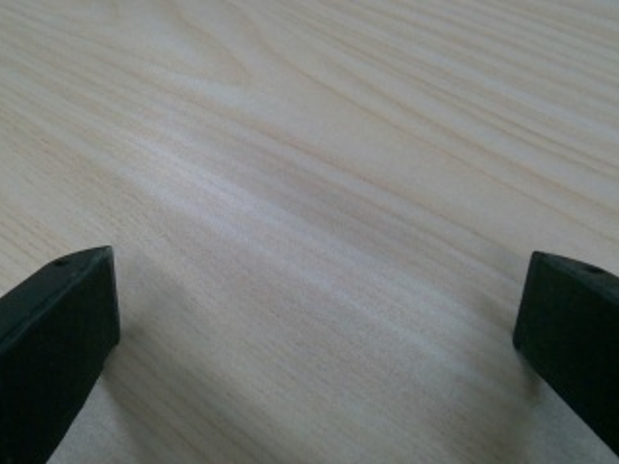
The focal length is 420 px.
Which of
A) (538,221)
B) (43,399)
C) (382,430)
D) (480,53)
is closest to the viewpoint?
(43,399)

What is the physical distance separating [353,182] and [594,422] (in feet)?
0.241

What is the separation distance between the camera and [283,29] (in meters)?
0.147

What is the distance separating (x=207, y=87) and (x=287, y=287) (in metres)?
0.071

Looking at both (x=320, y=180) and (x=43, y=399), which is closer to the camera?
(x=43, y=399)

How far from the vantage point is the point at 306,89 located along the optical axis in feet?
0.440

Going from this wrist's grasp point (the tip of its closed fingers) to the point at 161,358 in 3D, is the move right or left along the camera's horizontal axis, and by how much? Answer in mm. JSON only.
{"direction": "left", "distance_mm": 33}

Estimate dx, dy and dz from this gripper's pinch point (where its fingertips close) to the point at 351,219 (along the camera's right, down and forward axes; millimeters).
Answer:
(12, -10, 1)

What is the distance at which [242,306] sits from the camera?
0.100 meters

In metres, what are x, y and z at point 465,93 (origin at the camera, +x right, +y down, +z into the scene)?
(0.049, -0.044, 0.138)

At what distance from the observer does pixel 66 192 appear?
0.111 meters

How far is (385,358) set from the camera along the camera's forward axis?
97 mm

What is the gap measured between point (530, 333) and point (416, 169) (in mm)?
55

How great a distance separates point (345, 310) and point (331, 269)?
1.1 centimetres

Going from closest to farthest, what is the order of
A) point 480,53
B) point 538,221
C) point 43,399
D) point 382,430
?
point 43,399
point 382,430
point 538,221
point 480,53

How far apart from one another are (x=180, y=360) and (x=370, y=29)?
12.6 cm

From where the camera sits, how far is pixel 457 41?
0.149 m

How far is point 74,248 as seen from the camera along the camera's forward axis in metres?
0.103

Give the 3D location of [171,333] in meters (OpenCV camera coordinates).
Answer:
(-0.032, 0.024, 0.096)

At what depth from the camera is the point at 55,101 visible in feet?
0.411

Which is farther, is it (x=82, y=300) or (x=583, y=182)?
(x=583, y=182)

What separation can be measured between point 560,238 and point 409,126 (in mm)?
51

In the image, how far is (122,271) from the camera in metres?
0.102

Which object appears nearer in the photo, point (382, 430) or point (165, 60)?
point (382, 430)

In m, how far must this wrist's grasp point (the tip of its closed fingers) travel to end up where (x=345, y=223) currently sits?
0.013

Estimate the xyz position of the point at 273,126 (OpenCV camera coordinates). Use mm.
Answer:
(-11, -32, 126)

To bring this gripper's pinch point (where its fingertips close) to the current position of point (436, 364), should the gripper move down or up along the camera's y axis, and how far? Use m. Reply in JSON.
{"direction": "down", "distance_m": 0.024}
